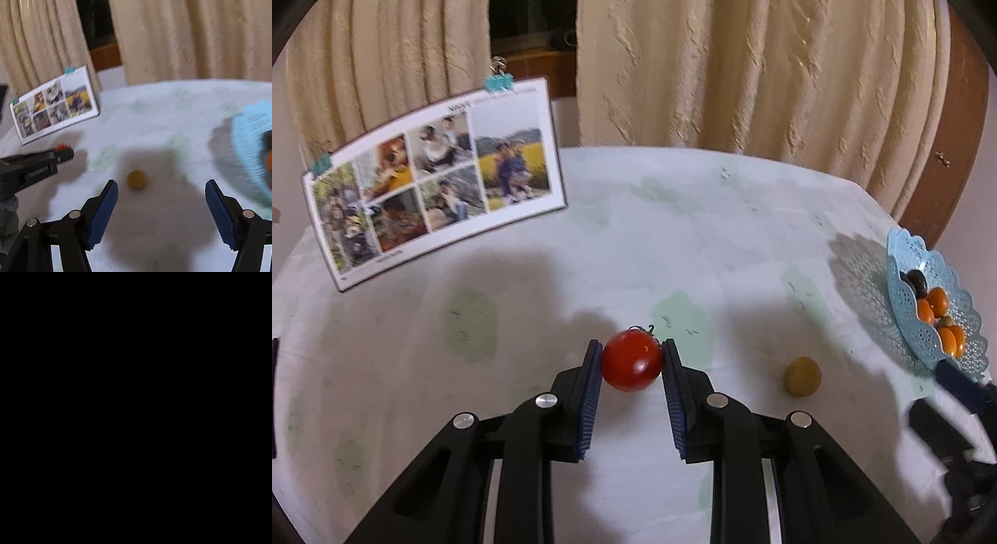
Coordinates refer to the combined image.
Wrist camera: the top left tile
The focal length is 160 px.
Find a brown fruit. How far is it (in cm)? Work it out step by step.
Pixel: (137, 180)
Endpoints: (126, 183), (147, 177)
Span in the image = sqrt((147 - 126)^2 + (183 - 177)^2) = 22 px
Physical span: about 2.8 cm
Depth = focal length * physical span / span in the image = 160 * 2.8 / 22 = 20.4 cm
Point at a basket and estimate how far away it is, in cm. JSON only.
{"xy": [245, 122], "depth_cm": 20.3}
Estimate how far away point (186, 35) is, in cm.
55.2
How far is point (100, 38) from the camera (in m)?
0.708
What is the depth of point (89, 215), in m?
0.074
